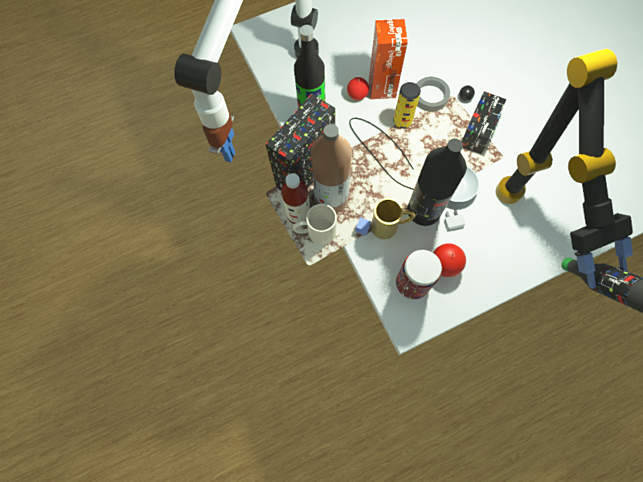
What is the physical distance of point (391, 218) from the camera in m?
1.153

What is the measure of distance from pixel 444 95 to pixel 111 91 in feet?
6.203

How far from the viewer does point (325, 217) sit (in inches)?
45.05

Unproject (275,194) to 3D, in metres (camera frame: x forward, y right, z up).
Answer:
(1.189, -0.122, 0.124)

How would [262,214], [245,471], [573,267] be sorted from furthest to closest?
1. [262,214]
2. [245,471]
3. [573,267]

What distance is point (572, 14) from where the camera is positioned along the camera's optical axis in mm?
1374

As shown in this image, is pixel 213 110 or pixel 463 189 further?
pixel 463 189

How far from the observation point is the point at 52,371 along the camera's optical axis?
1.918 metres

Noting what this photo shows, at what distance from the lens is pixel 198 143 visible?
7.497 feet

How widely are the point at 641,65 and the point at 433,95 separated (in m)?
0.614

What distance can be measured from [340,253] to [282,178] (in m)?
1.004

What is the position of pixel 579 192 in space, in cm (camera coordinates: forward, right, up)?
(117.3, 66.9, 12.6)

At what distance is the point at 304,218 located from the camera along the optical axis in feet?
3.701

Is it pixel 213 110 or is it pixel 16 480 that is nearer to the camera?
pixel 213 110

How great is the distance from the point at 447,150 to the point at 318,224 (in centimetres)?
39.5

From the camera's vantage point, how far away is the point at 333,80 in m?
1.310

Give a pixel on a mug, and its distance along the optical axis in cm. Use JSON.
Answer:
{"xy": [320, 222], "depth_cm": 115.4}

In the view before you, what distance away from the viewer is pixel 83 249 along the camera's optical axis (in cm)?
210.3
